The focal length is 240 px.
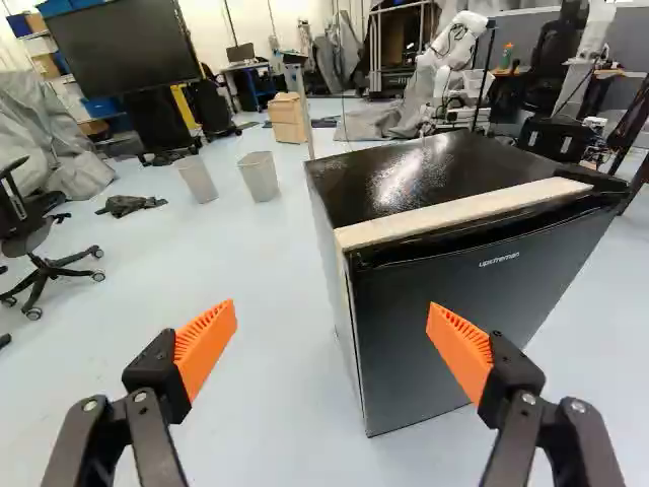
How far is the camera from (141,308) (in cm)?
137.8

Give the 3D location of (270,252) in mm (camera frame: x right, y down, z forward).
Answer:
(-443, -11, 1657)

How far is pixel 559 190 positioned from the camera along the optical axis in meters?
0.388

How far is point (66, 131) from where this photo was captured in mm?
2802

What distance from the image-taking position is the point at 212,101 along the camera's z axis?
422.6cm

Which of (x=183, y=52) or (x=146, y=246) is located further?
(x=183, y=52)

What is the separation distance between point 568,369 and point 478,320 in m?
0.782

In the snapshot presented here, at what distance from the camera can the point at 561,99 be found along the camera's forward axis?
1.459m

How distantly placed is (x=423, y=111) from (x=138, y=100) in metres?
3.683

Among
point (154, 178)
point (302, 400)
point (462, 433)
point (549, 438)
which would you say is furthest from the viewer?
point (154, 178)

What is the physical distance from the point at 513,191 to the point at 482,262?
141 mm

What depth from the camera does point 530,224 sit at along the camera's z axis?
14.21 inches

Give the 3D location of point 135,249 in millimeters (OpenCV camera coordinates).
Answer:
(-1584, -38, 1899)

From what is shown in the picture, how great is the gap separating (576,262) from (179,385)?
625 millimetres

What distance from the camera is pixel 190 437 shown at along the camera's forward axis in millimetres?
851

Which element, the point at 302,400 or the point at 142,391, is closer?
the point at 142,391

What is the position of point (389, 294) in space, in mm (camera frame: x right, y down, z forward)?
(84, 63, 370)

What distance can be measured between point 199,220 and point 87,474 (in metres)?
2.379

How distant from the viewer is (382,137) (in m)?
3.325

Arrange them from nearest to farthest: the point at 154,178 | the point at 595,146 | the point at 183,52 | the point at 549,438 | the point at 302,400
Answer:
the point at 549,438 < the point at 302,400 < the point at 595,146 < the point at 183,52 < the point at 154,178

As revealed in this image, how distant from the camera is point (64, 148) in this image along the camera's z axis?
283.2 cm

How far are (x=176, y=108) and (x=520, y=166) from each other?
14.809ft

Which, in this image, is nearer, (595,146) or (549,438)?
(549,438)
